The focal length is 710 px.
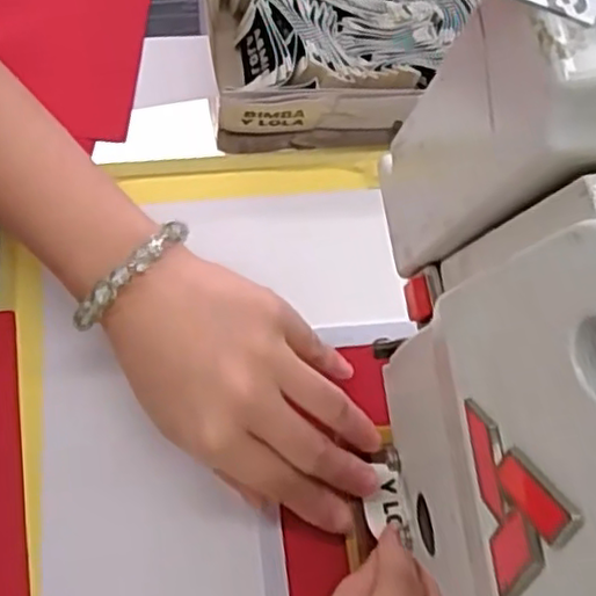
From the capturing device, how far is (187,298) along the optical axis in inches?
11.84

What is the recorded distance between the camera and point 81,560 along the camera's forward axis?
341mm

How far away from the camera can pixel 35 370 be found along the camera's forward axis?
0.351 m

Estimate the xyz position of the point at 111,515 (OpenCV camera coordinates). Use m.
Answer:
(-0.088, 0.096, 0.347)

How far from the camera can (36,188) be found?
29.3 centimetres

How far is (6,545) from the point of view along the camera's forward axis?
345mm

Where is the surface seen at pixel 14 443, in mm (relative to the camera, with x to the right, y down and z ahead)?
(-139, 69, 353)

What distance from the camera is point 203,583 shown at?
1.125 ft

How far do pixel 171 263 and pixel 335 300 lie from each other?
0.321 ft

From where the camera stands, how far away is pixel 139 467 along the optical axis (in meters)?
0.352

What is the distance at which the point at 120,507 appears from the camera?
34.8 centimetres

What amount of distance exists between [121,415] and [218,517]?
0.063 meters

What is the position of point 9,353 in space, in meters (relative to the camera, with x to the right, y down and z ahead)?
(-0.145, 0.027, 0.353)

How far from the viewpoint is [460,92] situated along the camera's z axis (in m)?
0.178
